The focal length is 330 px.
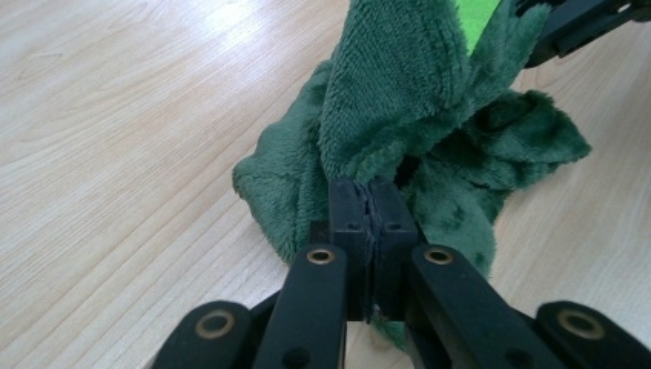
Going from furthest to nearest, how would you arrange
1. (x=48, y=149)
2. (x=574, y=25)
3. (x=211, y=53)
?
(x=211, y=53)
(x=48, y=149)
(x=574, y=25)

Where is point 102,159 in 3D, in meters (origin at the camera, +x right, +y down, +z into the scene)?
(-0.134, -0.015, 0.198)

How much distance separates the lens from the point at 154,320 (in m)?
0.16

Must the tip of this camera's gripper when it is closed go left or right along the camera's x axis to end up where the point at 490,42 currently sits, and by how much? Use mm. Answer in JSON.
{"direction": "right", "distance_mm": 36}

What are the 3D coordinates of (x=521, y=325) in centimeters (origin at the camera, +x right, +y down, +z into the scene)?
(3.0, 2.2, 5.2)

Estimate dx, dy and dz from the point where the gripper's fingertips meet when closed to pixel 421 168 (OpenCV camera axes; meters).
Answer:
(0.037, -0.016, 0.050)

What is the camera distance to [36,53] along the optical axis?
238 millimetres

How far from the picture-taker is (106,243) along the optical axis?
17.4 cm

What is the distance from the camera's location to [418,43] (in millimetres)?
87

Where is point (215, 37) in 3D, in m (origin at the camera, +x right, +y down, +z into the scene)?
(-0.081, -0.108, 0.244)

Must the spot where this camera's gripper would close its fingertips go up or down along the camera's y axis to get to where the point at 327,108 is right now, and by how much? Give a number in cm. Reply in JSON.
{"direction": "up", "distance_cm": 3.0}

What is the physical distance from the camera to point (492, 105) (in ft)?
0.56

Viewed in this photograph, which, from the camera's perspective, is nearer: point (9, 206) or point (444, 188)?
point (444, 188)

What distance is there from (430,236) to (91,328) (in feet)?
0.54

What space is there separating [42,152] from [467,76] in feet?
0.78

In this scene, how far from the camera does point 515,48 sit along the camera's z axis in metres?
0.10

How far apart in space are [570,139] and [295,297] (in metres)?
0.16

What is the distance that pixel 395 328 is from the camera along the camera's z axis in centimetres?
12.3

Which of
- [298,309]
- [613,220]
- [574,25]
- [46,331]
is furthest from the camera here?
[613,220]

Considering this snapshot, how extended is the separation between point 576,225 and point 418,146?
12.6 centimetres

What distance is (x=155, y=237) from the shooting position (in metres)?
0.18

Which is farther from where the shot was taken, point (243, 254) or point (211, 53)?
point (211, 53)

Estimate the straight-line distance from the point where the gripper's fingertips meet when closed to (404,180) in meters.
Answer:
0.06

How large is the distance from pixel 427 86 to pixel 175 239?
147mm

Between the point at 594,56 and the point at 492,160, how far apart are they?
148 millimetres

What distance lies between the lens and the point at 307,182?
0.362 ft

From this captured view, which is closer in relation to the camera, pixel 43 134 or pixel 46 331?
pixel 46 331
